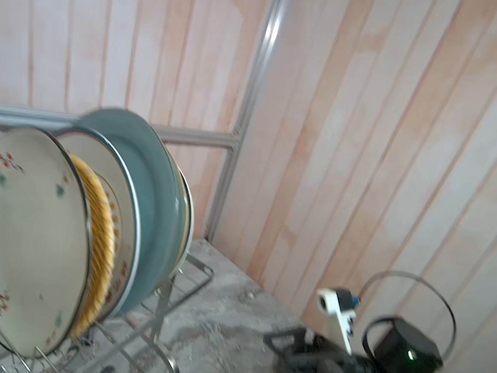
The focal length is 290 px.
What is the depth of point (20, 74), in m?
0.545
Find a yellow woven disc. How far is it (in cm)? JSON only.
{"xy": [102, 262], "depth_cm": 25.3}
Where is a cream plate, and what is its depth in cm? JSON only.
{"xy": [28, 203], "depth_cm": 28.0}
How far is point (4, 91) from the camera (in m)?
0.539
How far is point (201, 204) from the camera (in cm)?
108.5
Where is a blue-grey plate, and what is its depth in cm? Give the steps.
Position in the image: (127, 131)
Opposite edges: (121, 108), (153, 290)
Size in the image = √((153 - 121)² + (290 - 108)²) = 185 px
Real size ≈ 18.4 cm
Distance = focal length · real size / size in the image = 290 · 18.4 / 185 = 28.8 cm
